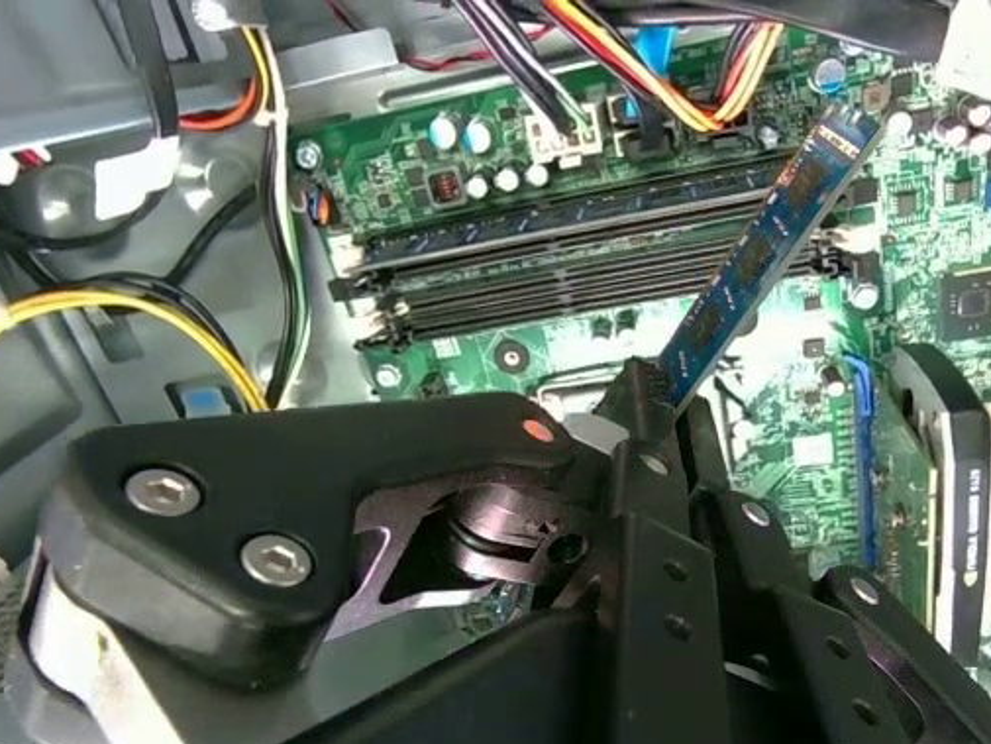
In real life, the ram is about 0.062 metres long.
